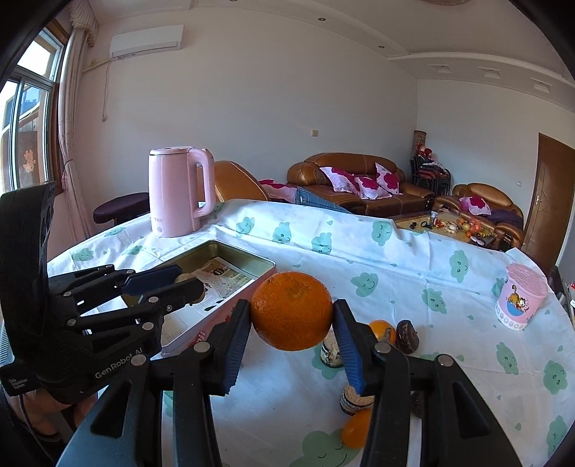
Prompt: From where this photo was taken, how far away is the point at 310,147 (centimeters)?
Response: About 262.4 cm.

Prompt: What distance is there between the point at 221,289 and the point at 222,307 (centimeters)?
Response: About 9.9 cm.

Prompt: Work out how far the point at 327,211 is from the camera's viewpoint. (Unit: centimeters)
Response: About 48.3 cm.

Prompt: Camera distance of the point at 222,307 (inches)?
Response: About 9.1 in.

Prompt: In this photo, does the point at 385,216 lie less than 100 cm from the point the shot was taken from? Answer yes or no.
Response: No.

